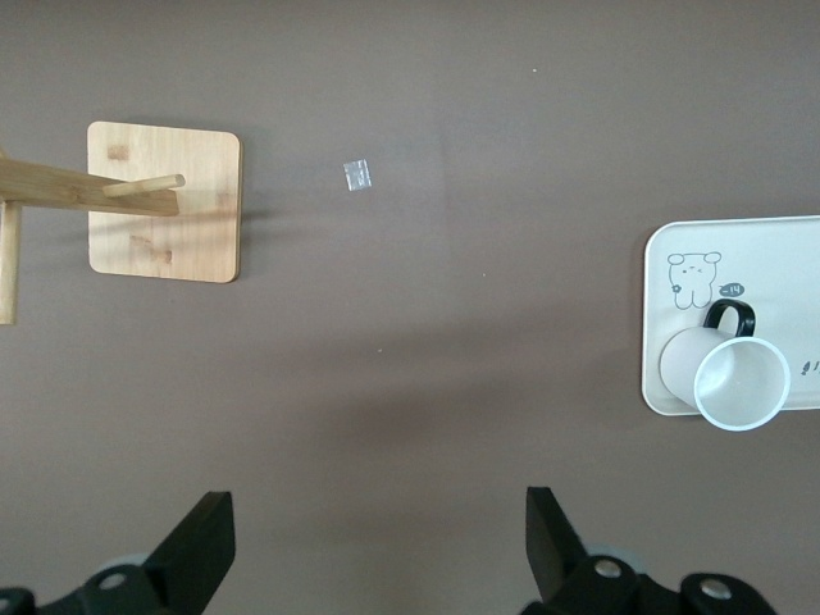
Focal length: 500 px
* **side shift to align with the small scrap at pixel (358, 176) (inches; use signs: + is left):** 2.0
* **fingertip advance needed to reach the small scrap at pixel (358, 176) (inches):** 15.2
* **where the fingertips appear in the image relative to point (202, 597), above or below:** above
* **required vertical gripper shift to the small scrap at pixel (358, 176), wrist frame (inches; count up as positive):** 6.9
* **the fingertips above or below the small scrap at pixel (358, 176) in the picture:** below
